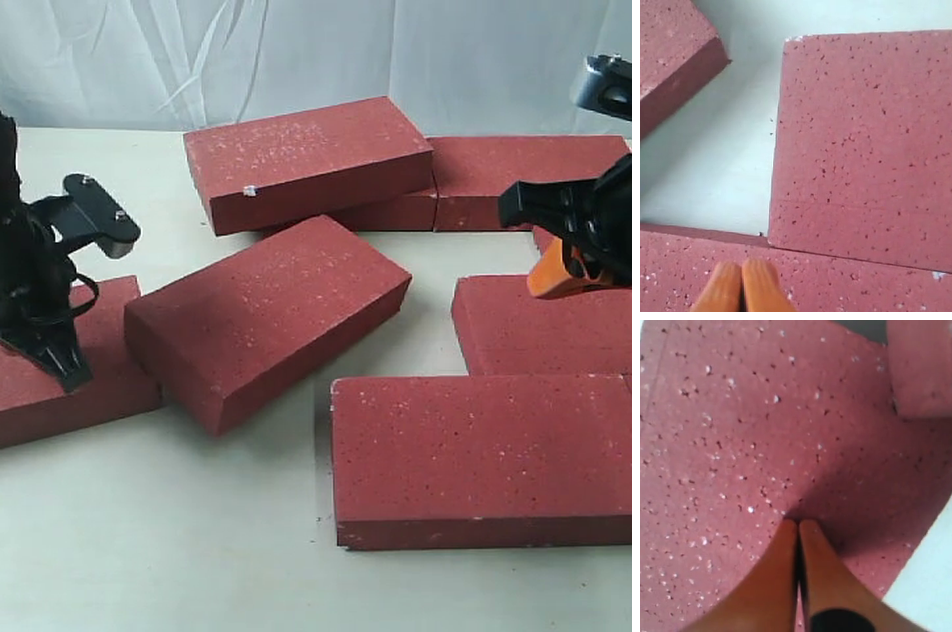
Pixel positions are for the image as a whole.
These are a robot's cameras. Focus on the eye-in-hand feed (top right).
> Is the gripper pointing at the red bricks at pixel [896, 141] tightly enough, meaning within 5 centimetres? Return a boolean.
false
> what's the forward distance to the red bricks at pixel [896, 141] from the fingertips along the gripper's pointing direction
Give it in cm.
That'd be 10.0 centimetres.
